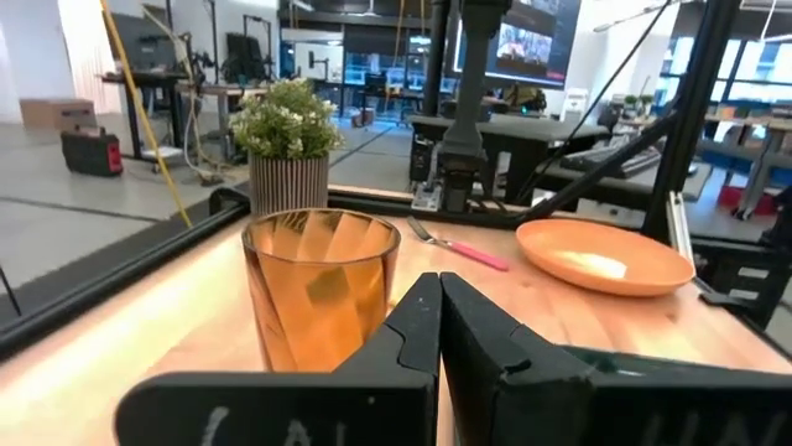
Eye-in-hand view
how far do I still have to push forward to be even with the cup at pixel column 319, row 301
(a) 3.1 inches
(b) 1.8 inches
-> (a) 3.1 inches
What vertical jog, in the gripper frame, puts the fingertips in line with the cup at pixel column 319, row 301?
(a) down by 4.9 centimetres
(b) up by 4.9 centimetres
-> (a) down by 4.9 centimetres
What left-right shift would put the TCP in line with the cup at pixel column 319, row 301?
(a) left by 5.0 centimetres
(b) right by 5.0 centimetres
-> (a) left by 5.0 centimetres
